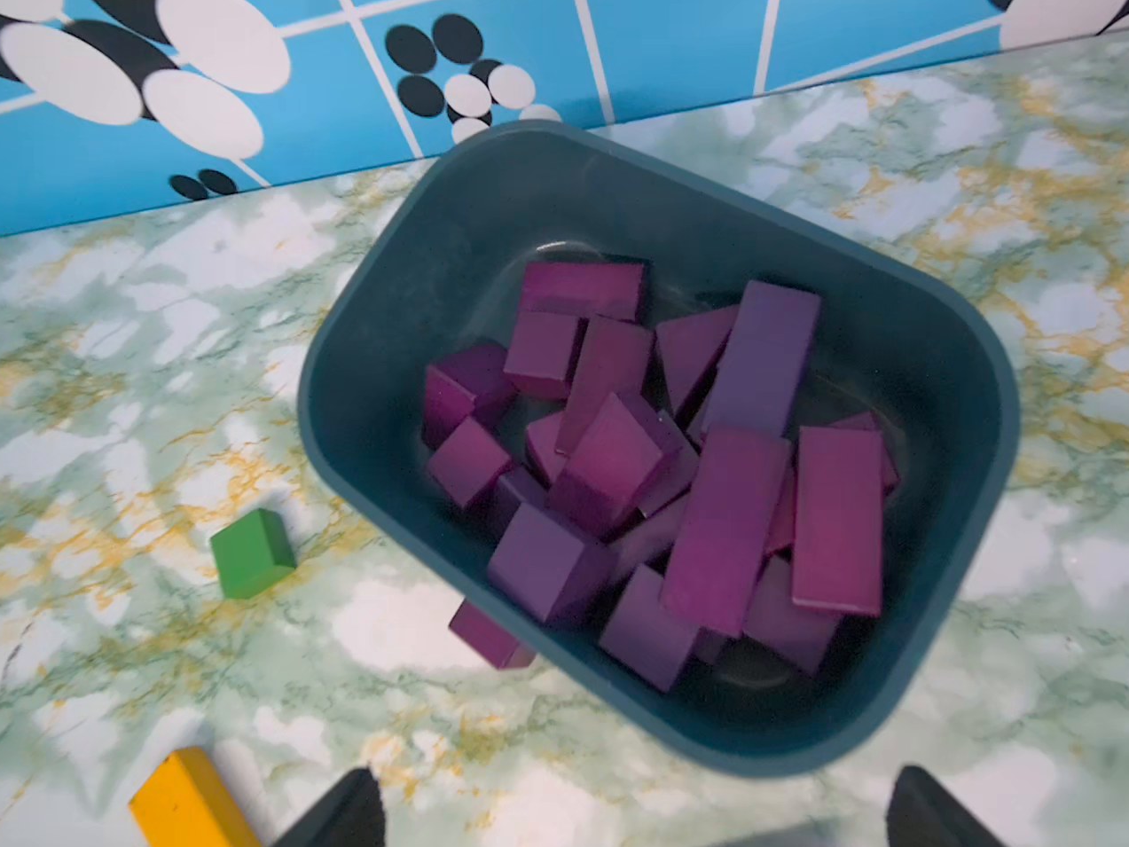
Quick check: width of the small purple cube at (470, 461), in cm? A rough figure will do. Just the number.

3

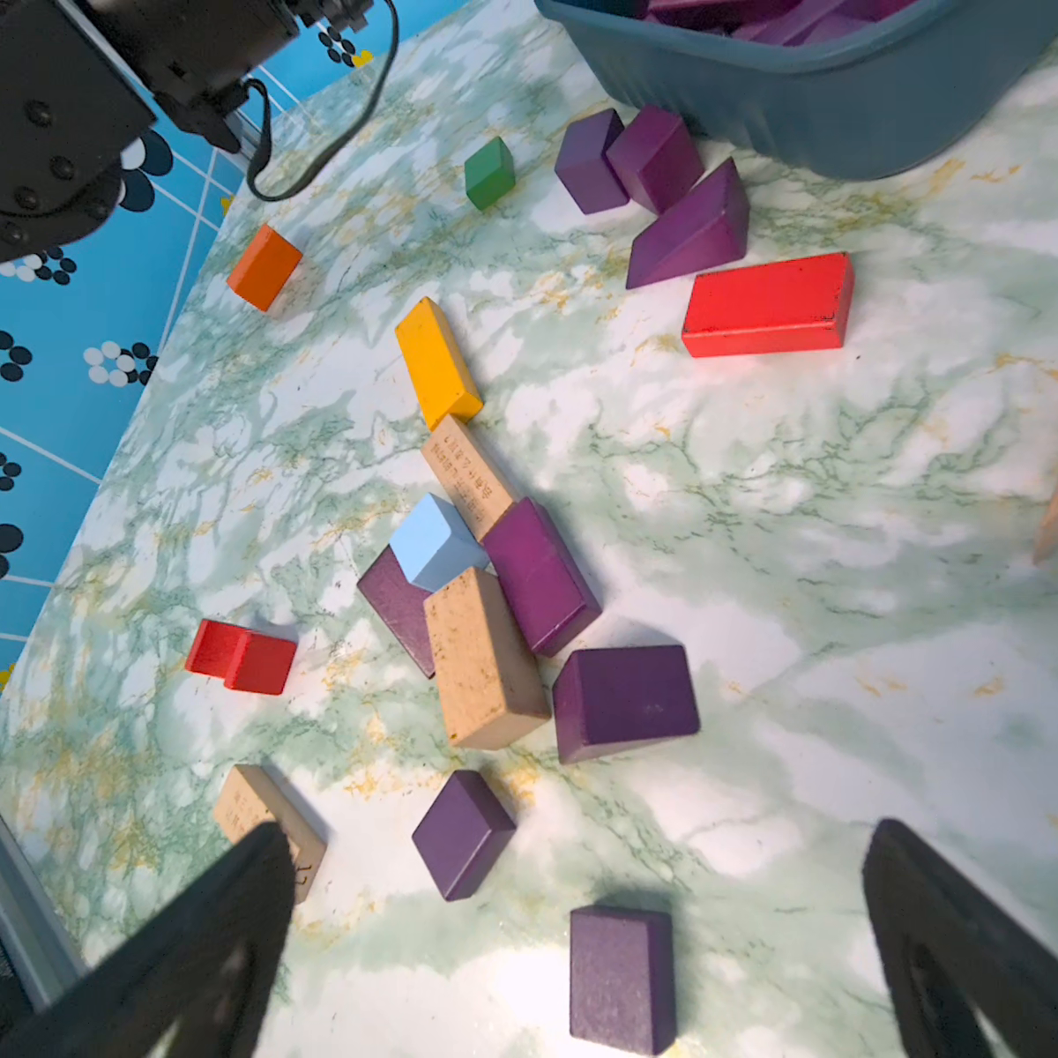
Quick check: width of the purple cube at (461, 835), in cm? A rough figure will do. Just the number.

3

